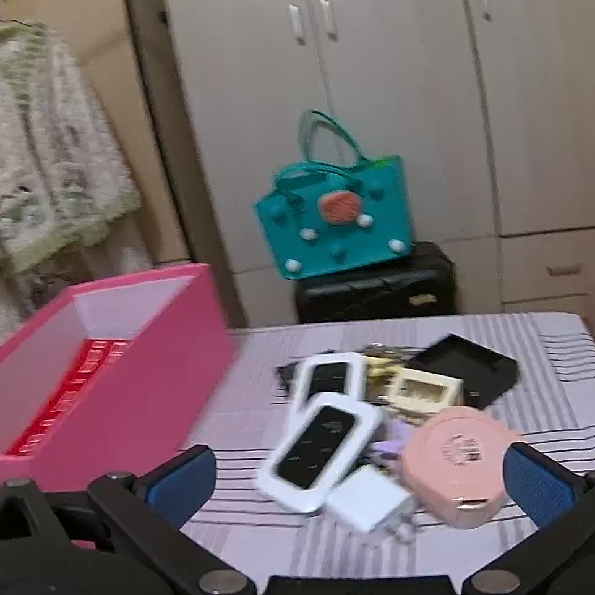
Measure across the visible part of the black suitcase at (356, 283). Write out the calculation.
Actual size: about 35.6 cm
Endpoints: (293, 287), (456, 277)
Size in the image = sqrt((456 - 293)^2 + (287 - 277)^2) = 163 px
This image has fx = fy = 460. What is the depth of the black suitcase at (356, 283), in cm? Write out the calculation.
Depth = focal length * actual size / size in the image = 460 * 35.6 / 163 = 100.5 cm
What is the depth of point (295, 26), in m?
0.887
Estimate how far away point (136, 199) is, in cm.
113.7
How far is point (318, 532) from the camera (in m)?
0.284
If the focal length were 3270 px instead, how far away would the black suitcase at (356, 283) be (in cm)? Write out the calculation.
Depth = focal length * actual size / size in the image = 3270 * 35.6 / 163 = 714.2 cm
